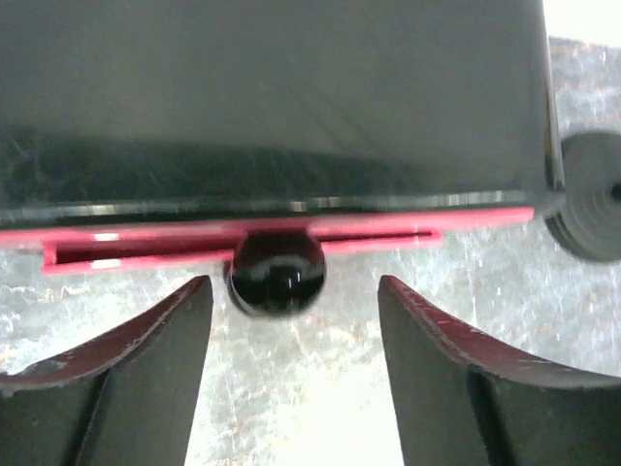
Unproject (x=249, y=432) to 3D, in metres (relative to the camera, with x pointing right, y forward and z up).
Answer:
(-0.040, 0.273, -0.131)

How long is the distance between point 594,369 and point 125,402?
37.7 centimetres

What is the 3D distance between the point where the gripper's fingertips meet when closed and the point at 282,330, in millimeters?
143

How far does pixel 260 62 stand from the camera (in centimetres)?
10.8

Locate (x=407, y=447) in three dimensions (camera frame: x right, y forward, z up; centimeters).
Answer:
(2.7, 11.6, -6.0)

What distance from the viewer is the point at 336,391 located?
0.946ft

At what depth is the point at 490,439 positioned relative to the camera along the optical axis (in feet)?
0.218

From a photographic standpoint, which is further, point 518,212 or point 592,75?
point 592,75

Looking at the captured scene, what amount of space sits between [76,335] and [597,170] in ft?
1.302

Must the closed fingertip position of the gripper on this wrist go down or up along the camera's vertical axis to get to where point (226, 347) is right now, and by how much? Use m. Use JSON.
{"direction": "down", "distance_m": 0.056}

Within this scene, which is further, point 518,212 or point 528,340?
point 528,340

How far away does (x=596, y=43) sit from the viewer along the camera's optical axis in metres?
0.368

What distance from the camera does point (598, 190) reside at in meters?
0.333

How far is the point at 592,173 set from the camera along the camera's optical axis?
0.333 metres

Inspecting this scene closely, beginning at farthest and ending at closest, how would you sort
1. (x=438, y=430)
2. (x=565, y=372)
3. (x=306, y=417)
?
(x=306, y=417) → (x=438, y=430) → (x=565, y=372)

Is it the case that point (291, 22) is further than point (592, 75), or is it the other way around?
point (592, 75)

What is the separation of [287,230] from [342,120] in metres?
0.036

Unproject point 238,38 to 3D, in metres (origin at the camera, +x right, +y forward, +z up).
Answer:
(-0.019, 0.107, 0.050)

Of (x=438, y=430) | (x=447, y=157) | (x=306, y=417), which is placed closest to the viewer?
(x=438, y=430)

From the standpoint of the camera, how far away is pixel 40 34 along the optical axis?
9.7cm

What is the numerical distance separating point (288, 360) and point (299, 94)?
0.698ft

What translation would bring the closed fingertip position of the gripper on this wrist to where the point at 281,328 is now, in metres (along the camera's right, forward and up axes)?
(-0.014, 0.135, -0.046)

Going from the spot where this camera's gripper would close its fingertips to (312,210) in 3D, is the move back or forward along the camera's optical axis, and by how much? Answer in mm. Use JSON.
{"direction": "back", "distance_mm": 41}

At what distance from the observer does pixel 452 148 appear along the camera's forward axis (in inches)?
4.66

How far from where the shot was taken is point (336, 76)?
0.368ft

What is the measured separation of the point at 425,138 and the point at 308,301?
59 mm

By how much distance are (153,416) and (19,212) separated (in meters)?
0.055
